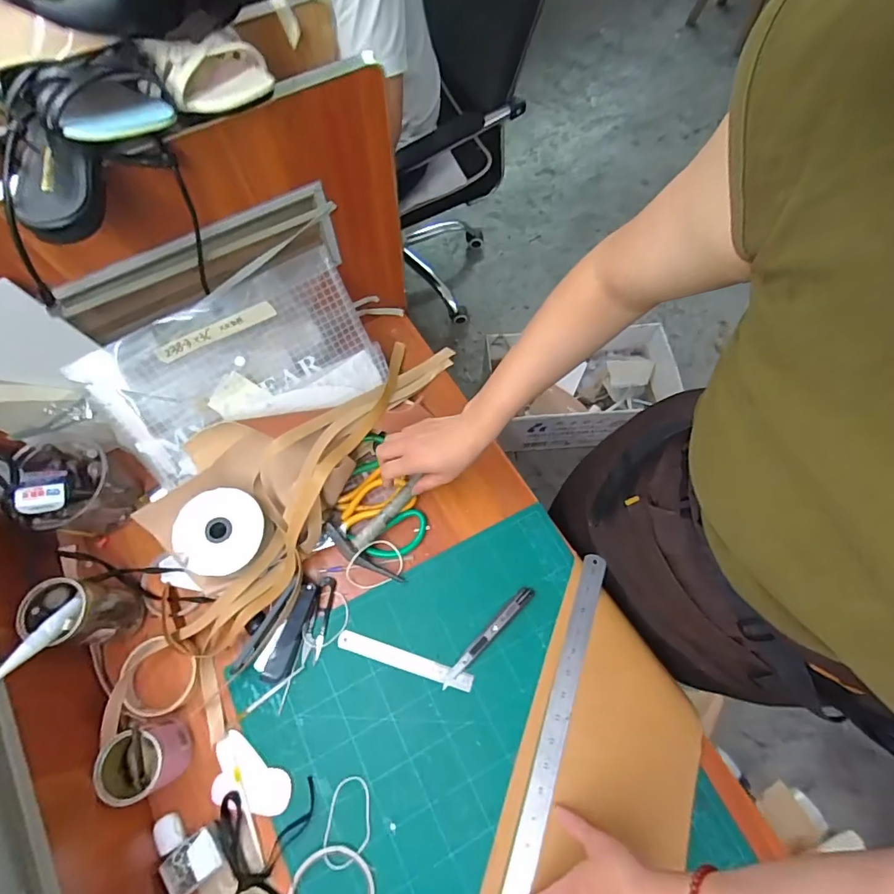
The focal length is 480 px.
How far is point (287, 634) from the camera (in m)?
0.569
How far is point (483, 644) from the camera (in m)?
0.587
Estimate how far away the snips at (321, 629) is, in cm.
59.5
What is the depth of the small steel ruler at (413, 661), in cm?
58.5
